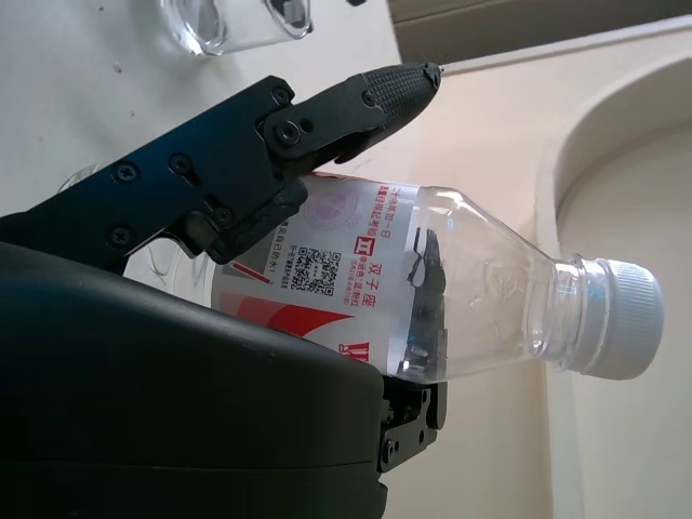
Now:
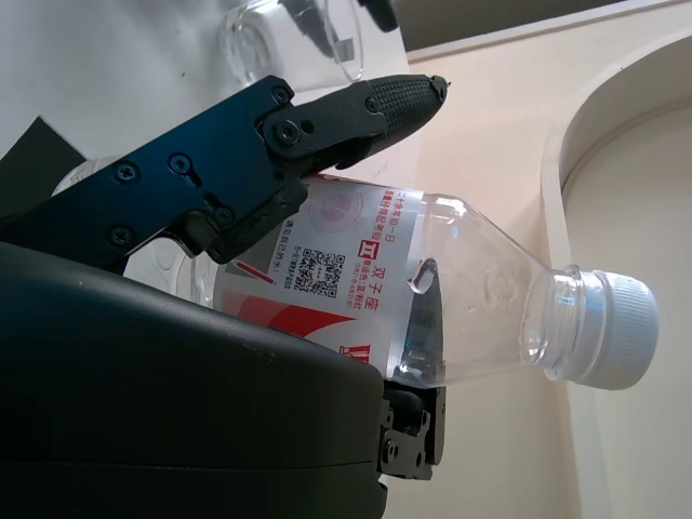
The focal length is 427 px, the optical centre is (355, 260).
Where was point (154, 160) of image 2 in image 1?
on the gripper
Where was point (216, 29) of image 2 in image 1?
out of view
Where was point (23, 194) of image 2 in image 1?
out of view
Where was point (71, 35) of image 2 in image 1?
out of view
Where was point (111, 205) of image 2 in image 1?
on the gripper
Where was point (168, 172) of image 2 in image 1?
on the gripper
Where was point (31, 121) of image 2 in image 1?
out of view
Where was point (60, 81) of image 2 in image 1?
out of view
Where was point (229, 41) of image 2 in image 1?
out of view
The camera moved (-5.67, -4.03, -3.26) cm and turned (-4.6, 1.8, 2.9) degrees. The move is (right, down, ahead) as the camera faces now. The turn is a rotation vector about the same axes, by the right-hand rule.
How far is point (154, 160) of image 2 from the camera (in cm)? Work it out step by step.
In image 1: it moves with the camera, so can't triangulate
Estimated depth ≈ 7.6 cm
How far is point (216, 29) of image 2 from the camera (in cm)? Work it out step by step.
In image 1: out of view, so can't triangulate
Estimated depth ≈ 29.4 cm
